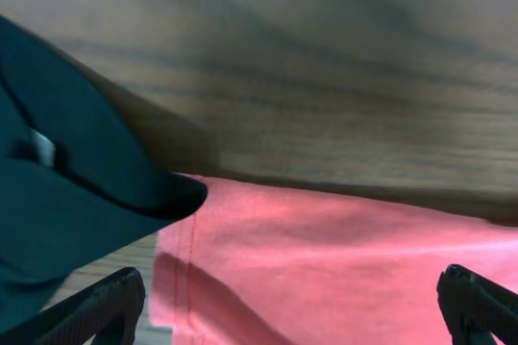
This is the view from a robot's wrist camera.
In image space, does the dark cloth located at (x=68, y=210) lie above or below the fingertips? above
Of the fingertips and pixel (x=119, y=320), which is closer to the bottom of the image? pixel (x=119, y=320)
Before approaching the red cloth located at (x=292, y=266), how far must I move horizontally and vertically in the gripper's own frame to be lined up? 0.2cm right, 4.6cm down
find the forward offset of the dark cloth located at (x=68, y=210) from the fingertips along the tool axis around 5.8cm
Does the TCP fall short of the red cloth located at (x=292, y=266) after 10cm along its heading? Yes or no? no
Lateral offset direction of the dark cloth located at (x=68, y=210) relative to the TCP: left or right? left
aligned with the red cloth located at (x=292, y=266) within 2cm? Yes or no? no
